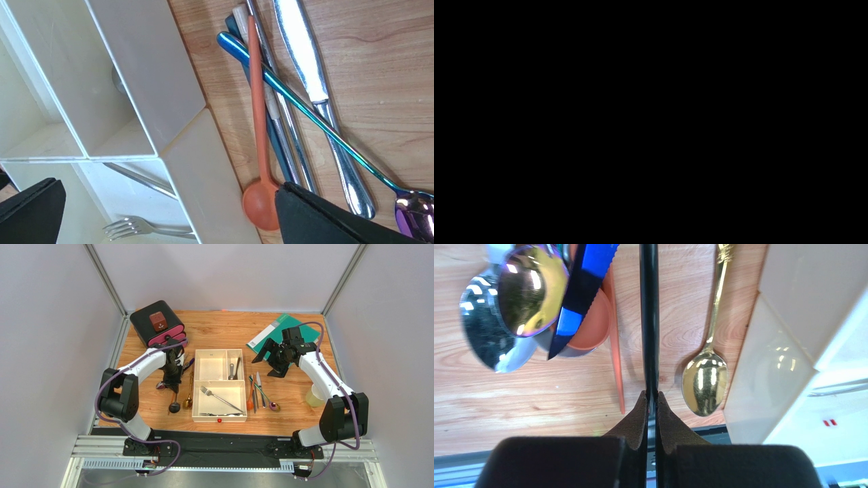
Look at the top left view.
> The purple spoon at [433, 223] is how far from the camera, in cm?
In camera coordinates, the purple spoon at [433, 223] has a depth of 24.0 cm.
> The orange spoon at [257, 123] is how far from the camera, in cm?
In camera coordinates, the orange spoon at [257, 123] has a depth of 26.3 cm.
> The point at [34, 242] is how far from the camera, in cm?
In camera coordinates, the point at [34, 242] has a depth of 11.0 cm.
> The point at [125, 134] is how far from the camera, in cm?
In camera coordinates, the point at [125, 134] has a depth of 28.6 cm.
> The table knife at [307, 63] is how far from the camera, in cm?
In camera coordinates, the table knife at [307, 63] has a depth of 23.7 cm.
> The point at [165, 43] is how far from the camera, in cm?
In camera coordinates, the point at [165, 43] has a depth of 24.9 cm.
